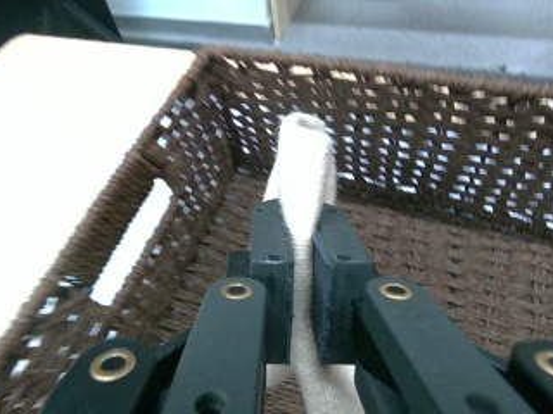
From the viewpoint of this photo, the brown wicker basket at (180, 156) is 236 mm away.
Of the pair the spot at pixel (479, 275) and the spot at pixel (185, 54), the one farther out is the spot at pixel (185, 54).
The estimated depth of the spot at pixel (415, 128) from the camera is 244 mm.
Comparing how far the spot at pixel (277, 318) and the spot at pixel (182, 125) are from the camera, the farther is the spot at pixel (182, 125).
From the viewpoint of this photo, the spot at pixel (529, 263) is 262 mm away.
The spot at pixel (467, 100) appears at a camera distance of 213 mm.
